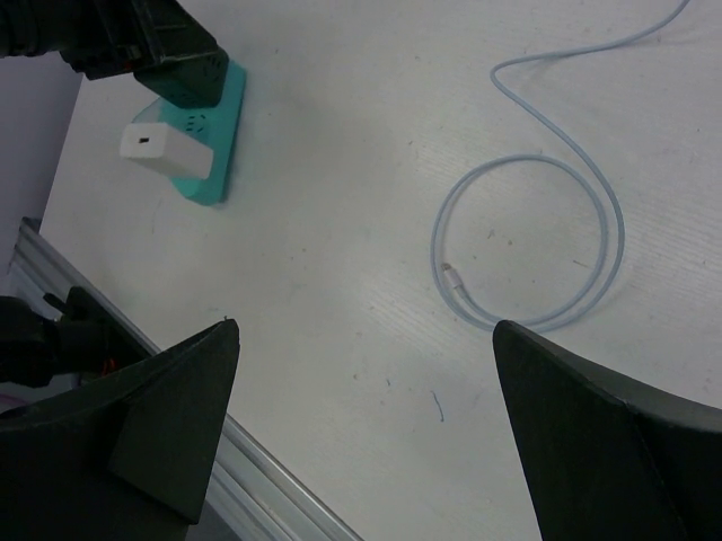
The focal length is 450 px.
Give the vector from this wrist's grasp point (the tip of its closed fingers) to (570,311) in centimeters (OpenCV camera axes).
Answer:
(13.4, 0.5, 14.4)

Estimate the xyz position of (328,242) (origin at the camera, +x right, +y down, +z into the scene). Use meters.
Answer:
(-0.037, -0.031, 0.394)

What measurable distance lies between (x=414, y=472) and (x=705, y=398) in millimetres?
200

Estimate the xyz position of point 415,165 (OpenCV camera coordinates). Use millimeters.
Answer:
(36, -90, 355)

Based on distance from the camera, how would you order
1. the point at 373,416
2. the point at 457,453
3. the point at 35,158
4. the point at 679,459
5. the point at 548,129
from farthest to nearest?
the point at 35,158
the point at 373,416
the point at 457,453
the point at 548,129
the point at 679,459

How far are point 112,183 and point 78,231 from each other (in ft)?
0.325

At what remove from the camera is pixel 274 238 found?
16.80 inches

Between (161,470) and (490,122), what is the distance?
31.0cm

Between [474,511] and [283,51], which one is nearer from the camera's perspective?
[474,511]

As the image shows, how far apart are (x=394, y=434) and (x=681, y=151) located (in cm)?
27.8

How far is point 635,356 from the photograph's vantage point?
0.273 meters

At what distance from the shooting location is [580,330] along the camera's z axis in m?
0.289

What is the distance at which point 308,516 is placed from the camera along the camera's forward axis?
39.0 centimetres

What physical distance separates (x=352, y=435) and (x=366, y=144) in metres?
0.247

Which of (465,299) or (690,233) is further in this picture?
(465,299)

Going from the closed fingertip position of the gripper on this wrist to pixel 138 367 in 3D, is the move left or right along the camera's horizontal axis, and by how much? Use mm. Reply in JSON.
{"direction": "left", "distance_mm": 51}

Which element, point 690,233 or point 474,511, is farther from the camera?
point 474,511

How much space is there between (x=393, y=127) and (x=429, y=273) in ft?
0.412

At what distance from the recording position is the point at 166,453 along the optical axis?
0.096 metres

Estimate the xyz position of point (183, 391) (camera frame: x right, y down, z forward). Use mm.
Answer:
(-44, 27, 104)

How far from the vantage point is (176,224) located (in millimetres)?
503

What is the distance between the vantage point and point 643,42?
27.8 centimetres

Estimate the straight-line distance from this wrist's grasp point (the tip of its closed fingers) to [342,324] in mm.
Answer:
236

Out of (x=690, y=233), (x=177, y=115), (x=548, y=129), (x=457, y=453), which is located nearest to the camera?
(x=690, y=233)

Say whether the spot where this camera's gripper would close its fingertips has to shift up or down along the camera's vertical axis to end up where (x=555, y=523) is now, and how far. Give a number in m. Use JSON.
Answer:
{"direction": "down", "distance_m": 0.039}

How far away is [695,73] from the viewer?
0.264 metres

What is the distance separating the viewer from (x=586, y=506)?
0.088 meters
